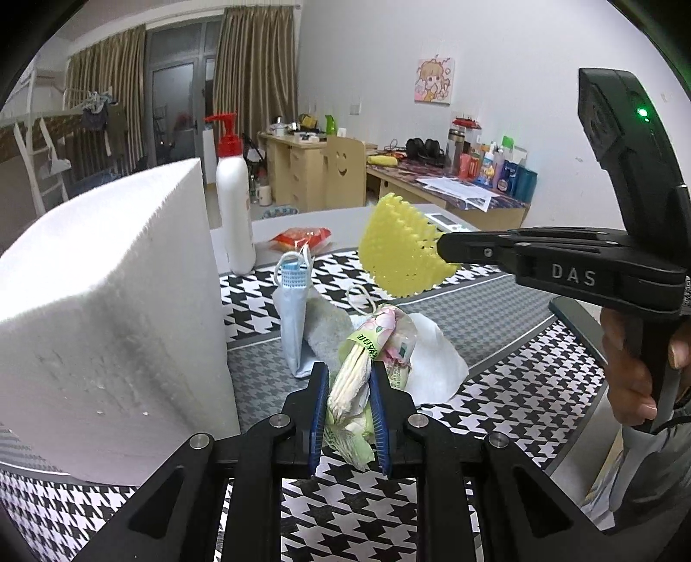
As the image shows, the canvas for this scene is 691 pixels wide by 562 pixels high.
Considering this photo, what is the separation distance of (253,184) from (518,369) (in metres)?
3.036

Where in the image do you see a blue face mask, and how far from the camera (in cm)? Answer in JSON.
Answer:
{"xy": [293, 311], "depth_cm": 19.0}

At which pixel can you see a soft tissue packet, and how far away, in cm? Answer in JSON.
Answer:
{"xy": [367, 359], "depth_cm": 11.7}

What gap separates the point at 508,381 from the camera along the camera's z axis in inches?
8.56

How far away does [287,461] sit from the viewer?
0.216 ft

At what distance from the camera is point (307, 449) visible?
70 millimetres

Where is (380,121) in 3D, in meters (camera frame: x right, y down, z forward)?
(0.237, -1.305, 1.607)

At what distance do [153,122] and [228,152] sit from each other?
12.501ft

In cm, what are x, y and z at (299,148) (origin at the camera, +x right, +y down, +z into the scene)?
(-32.8, -104.2, 158.2)

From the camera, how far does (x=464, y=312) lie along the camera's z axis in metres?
0.294

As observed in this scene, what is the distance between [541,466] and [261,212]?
268.8 cm

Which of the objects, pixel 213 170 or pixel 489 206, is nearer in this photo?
pixel 489 206

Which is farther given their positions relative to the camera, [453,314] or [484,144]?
[484,144]

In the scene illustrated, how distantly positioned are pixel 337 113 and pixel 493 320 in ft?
8.314

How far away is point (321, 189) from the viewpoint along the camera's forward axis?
1.720m

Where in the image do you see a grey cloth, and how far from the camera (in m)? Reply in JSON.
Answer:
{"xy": [326, 328], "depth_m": 0.212}

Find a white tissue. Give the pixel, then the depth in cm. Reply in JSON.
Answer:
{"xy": [432, 359], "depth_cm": 23.0}

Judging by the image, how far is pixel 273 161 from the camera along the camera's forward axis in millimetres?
2321

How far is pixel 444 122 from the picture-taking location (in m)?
1.146

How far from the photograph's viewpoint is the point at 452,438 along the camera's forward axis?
0.069 meters

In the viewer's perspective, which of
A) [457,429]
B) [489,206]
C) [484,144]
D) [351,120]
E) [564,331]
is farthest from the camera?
[351,120]
